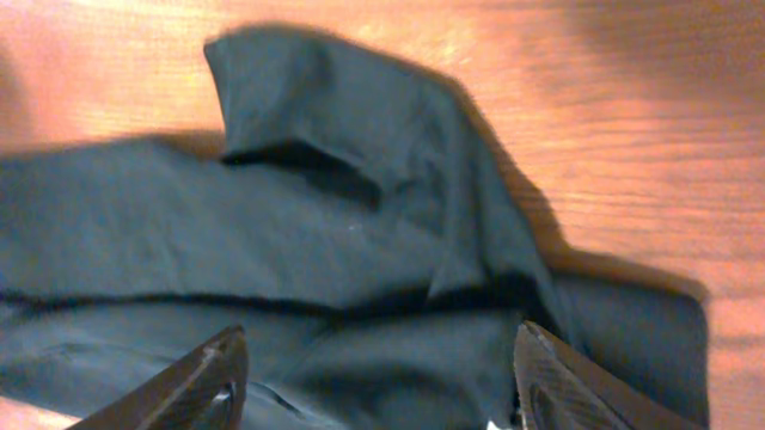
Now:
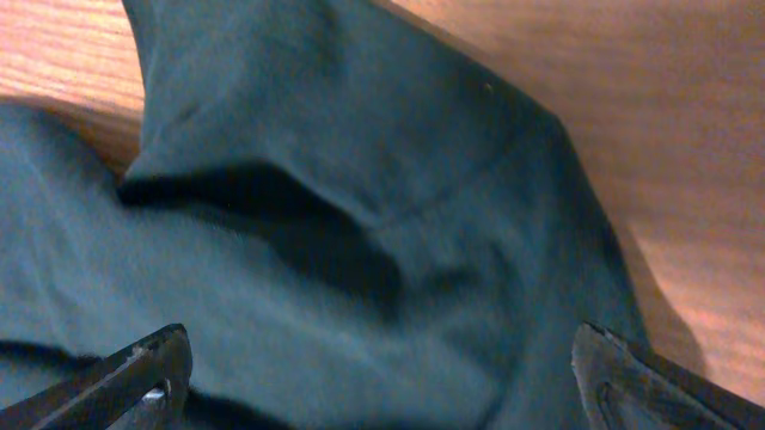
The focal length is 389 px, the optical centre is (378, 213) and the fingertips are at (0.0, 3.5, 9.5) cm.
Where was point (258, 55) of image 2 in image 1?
[288, 81]
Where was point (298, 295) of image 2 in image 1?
[323, 205]
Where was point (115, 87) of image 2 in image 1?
[203, 115]
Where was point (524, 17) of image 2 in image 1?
[426, 39]
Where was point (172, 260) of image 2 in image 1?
[252, 195]
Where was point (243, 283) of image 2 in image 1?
[292, 204]
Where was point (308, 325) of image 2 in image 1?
[331, 225]
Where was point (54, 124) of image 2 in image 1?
[169, 147]
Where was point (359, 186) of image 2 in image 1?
[349, 145]
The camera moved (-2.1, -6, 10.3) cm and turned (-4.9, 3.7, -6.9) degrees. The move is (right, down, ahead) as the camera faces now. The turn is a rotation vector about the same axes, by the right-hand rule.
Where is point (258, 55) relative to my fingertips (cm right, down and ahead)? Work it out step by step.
Same point in image 1: (288, 81)
Lens distortion: small
Corrected for the turn = (288, 81) rotated by (4.9, -3.7, 6.9) degrees = (277, 28)
Disparity in y = 28 − 55 = -27 px
Pixels from centre = 28 − 213 = -185 px
Depth = (focal length × move down − pixels from centre × move ahead) / disparity = (389 × (-6) − (-185) × 10.3) / (-27) = (-2334 − (-1905.5)) / (-27) = -428.5 / (-27) = 15.9 cm
Right of the camera = (x − centre x) × depth / focal length = (258 − 378) × 15.9 / 389 = -4.9 cm
Down from the camera = (y − centre y) × depth / focal length = (55 − 213) × 15.9 / 389 = -6.5 cm
Offset = (right, down, depth) − fingertips = (-4.9, -6.5, 15.9) − (0.0, 3.5, 9.5) = (-4.9, -10.0, 6.4) cm
Between the fingers? no
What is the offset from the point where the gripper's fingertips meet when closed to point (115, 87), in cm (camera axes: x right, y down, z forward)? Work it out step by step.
Same point in image 1: (203, 115)
Lens distortion: small
Corrected for the turn = (203, 115) rotated by (4.9, -3.7, 6.9) degrees = (182, 52)
Disparity in x = 182 − 115 = 67 px
Pixels from centre = 182 − 378 = -196 px
Depth = (focal length × move right − pixels from centre × move ahead) / disparity = (389 × (-2.1) − (-196) × 10.3) / 67 = (-816.9 − (-2018.8)) / 67 = 1201.9 / 67 = 17.9 cm
Right of the camera ≈ -12.3 cm
Down from the camera ≈ -5.9 cm
Offset = (right, down, depth) − fingertips = (-12.3, -5.9, 17.9) − (0.0, 3.5, 9.5) = (-12.3, -9.4, 8.4) cm
Between the fingers? no
